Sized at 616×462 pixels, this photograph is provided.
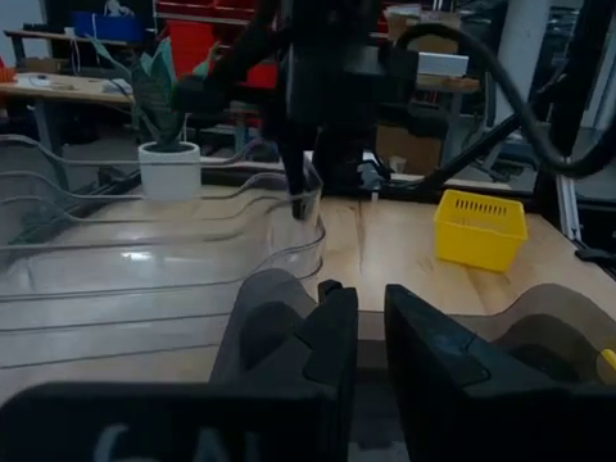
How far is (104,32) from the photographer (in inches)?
151.67

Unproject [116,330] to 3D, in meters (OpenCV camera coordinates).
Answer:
(-0.168, 0.088, 0.377)

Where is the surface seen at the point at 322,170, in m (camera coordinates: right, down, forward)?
(0.011, -0.044, 0.300)

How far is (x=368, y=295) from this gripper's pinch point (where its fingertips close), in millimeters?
362

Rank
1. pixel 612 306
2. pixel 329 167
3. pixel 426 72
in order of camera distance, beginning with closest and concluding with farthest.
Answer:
pixel 329 167 → pixel 612 306 → pixel 426 72

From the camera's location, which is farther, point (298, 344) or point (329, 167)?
point (329, 167)

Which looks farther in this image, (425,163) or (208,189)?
(425,163)

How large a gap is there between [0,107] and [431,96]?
3.797 metres

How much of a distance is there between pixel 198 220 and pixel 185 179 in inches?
4.47

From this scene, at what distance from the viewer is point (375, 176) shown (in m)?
0.809

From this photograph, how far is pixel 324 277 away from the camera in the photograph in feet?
1.623

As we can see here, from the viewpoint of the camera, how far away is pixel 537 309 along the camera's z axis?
24.9cm

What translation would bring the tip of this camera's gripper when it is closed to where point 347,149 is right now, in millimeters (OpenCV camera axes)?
(9, -75, 174)

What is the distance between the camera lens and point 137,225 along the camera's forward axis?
0.611m

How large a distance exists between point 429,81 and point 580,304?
7.516ft

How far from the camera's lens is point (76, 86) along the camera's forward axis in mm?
3011

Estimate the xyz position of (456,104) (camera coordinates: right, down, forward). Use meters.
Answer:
(0.887, -0.755, 2.422)

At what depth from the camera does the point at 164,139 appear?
73.0 centimetres

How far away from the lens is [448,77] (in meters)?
2.268

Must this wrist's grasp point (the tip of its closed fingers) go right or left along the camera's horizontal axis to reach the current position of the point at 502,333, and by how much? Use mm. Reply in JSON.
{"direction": "right", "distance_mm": 108}

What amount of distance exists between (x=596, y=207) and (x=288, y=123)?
2.403 ft

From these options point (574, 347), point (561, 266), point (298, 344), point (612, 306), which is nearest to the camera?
point (298, 344)

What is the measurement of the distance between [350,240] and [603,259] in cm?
37.2

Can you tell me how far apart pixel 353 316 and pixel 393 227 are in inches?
22.83

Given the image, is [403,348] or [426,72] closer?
[403,348]

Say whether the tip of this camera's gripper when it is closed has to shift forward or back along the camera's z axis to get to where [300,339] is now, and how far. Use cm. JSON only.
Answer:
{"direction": "back", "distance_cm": 3.5}

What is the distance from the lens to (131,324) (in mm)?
386
